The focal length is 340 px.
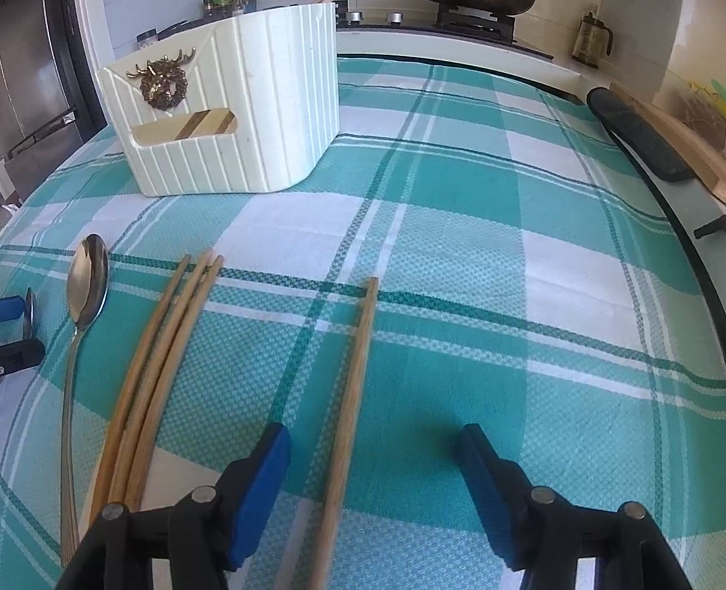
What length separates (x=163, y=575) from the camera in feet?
0.250

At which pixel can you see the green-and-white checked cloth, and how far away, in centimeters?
(487,268), 16.8 centimeters

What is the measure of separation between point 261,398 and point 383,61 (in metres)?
0.573

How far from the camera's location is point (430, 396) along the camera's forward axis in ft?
0.408

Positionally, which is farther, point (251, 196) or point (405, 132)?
point (405, 132)

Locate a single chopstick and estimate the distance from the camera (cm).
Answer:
(351, 399), 12.3 cm

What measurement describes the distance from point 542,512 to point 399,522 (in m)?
0.055

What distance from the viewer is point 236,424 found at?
119 mm

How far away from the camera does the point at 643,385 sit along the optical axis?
0.120m

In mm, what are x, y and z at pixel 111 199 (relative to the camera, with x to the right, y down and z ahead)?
(-236, -100, 242)

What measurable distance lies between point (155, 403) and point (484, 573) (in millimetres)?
148

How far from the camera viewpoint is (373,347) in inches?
5.48

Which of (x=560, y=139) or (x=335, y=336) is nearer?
(x=335, y=336)

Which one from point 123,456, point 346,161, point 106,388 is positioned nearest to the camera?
point 123,456

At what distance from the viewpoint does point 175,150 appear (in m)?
0.190

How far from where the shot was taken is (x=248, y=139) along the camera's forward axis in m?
0.181

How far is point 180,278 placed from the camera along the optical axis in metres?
0.167

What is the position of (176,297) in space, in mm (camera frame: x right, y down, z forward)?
(-100, -2, 160)

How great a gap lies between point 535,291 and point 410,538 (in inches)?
5.18

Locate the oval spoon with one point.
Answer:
(85, 289)
